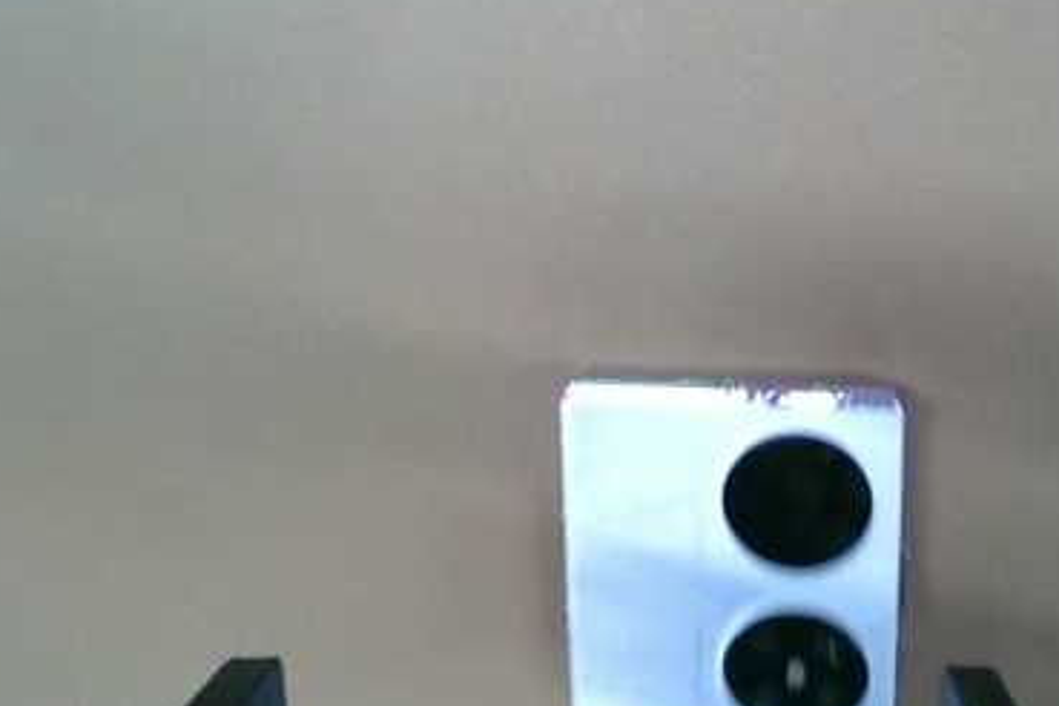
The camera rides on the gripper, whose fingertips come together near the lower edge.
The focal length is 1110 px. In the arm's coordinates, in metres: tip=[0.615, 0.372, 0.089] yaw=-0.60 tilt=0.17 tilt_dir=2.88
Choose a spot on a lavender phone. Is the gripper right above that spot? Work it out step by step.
Lavender phone: pixel (733, 572)
Where the gripper would land: (698, 504)
Error right in the picture ~ 0.007 m
Error up in the picture ~ -0.016 m
Picture right, in the arm's axes = (cos(yaw), sin(yaw)) = (cos(-0.60), sin(-0.60)) = (0.825, -0.565)
Picture up, in the arm's axes = (-sin(yaw), cos(yaw)) = (0.565, 0.825)
Move = error right * picture right + error up * picture up = 0.007 * (0.825, -0.565) + (-0.016) * (0.565, 0.825) = (-0.003, -0.017) m
Target = tip + move = (0.615, 0.372) + (-0.003, -0.017) = (0.612, 0.355) m
Distance to move = sqrt((-0.003)**2 + (-0.017)**2) = 0.017 m
Lined up (within 0.02 m)? 0.017 < 0.02, so yes
